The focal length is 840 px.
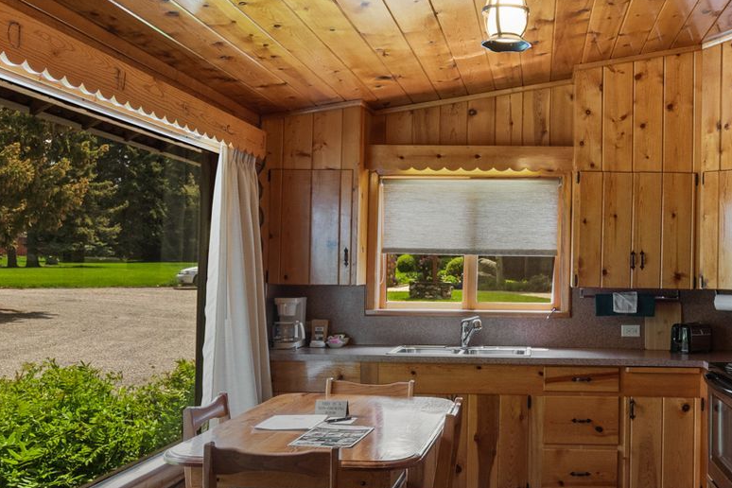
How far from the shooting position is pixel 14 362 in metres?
3.36

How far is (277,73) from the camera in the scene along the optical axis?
454 centimetres

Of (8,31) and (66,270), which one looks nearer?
(8,31)

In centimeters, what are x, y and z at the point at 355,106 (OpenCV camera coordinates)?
(-2, -84, 538)

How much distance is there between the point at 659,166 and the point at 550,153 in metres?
0.71

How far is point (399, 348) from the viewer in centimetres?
539

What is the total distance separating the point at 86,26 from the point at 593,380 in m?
3.04

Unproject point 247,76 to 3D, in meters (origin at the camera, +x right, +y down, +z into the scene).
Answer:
(-0.56, -0.84, 4.55)

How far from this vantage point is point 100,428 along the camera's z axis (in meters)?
3.94

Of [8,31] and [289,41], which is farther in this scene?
[289,41]

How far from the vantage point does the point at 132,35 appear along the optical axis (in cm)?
375

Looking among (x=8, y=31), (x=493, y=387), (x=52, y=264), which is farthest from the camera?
(x=493, y=387)

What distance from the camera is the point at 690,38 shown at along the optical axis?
465cm

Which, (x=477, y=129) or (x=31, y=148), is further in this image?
(x=477, y=129)

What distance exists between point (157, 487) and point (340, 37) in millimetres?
2254

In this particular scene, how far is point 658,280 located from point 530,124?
1336mm

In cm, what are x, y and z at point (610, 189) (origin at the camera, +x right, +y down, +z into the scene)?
(150, -33, 495)

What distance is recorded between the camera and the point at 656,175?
4890 millimetres

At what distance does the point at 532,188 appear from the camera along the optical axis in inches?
212

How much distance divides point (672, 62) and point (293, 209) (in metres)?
2.50

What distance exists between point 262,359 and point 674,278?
2.48 m

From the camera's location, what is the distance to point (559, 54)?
188 inches

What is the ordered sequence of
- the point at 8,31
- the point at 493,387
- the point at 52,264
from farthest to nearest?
the point at 493,387 → the point at 52,264 → the point at 8,31
